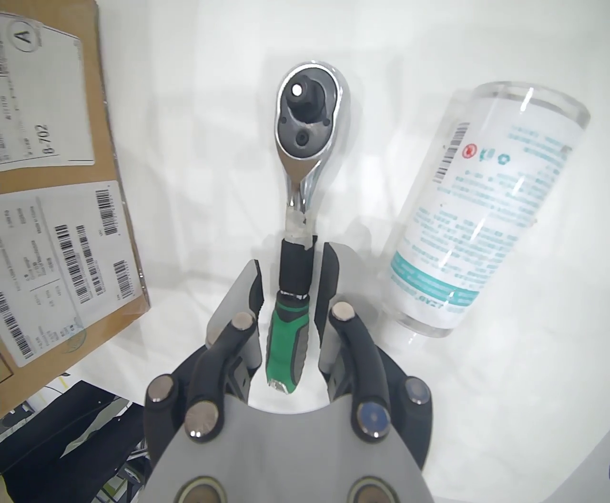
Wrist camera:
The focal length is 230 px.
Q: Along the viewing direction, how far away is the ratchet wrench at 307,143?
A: about 10.1 cm
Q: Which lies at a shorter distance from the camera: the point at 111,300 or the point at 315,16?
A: the point at 315,16
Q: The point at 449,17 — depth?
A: about 8.5 cm
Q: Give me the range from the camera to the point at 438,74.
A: about 9.4 cm
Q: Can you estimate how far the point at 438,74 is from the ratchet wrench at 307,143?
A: about 6.5 cm
